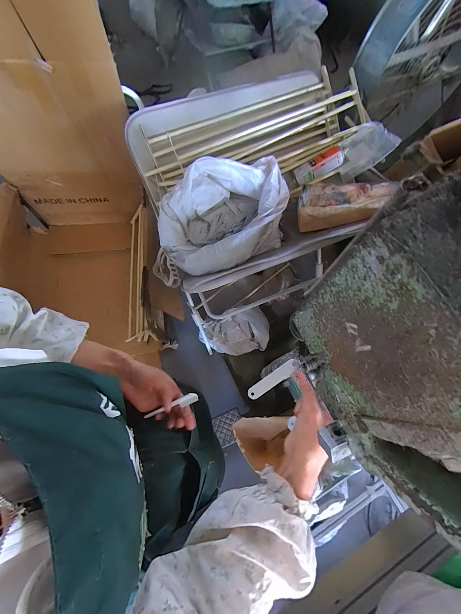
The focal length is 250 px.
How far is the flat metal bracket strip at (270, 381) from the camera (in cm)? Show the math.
Opposite edges: (248, 397), (298, 362)
Real span ≈ 9.0 cm
Span in pixels = √((298 − 248)² + (397 − 362)²) = 61 px
Distance from the camera = focal length × real span / span in pixels = 250 × 9.0 / 61 = 36.9 cm
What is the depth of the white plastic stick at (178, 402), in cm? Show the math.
Opposite edges: (144, 419), (197, 394)
Real span ≈ 9.7 cm
Span in pixels = √((197 − 144)² + (419 − 394)²) = 59 px
Distance from the camera = focal length × real span / span in pixels = 250 × 9.7 / 59 = 41.1 cm
